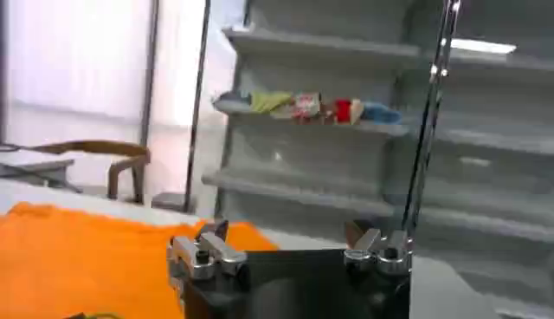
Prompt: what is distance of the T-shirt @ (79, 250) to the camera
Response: roughly 39.9 centimeters

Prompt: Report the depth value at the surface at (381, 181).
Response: roughly 140.6 centimeters

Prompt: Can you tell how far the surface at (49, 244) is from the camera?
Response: roughly 40.4 centimeters

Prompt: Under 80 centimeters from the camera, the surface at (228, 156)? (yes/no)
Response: no

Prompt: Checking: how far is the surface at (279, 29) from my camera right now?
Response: roughly 135.2 centimeters

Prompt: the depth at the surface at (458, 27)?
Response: roughly 111.2 centimeters

